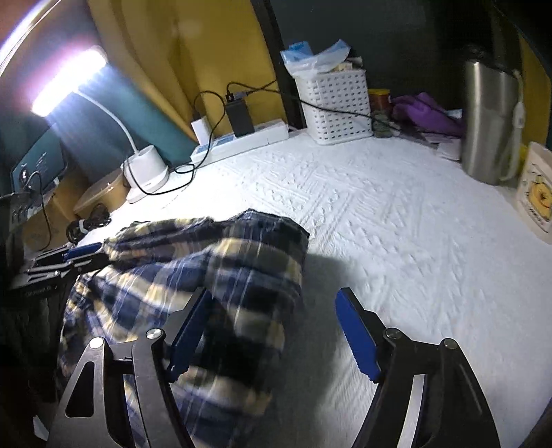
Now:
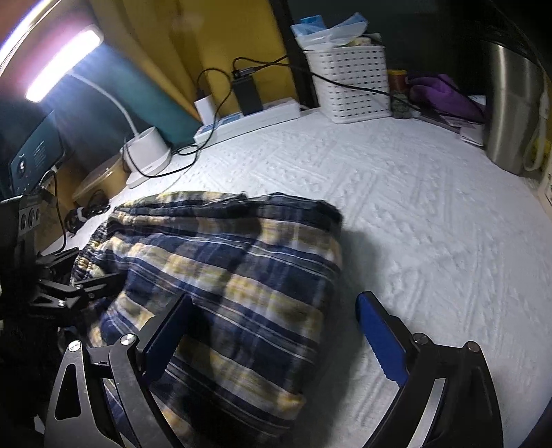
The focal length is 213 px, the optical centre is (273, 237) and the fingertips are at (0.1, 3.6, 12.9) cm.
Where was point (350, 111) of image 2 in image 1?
[333, 133]
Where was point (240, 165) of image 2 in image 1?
[232, 185]
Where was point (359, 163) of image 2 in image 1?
[338, 183]
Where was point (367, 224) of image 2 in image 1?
[341, 238]
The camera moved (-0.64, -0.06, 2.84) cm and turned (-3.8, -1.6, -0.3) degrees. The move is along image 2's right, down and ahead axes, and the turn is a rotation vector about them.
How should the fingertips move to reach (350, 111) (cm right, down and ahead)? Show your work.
In image 1: (333, 133)
Lens distortion: too large to triangulate
Depth by eye: about 24.2 cm
Right of the camera: about 10.5 cm
Down from the camera: about -17.3 cm
From the fingertips = (right, down, depth) - fingertips = (10.5, -17.3, 24.2) - (0.1, 3.6, 12.9) = (10.4, -20.9, 11.3) cm
If I closed now, would that point be between the fingertips? no
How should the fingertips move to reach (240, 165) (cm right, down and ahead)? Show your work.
In image 1: (232, 185)
Lens distortion: small
Without the rotation = (232, 185) rotated by (3.8, 1.6, 0.3) degrees = (238, 170)
Disparity in y = 170 - 165 = 5 px, too small to triangulate
Depth by eye: about 25.6 cm
Right of the camera: about -4.2 cm
Down from the camera: about -9.1 cm
From the fingertips = (right, down, depth) - fingertips = (-4.2, -9.1, 25.6) - (0.1, 3.6, 12.9) = (-4.3, -12.7, 12.7) cm
If I closed now, would that point be between the fingertips? no
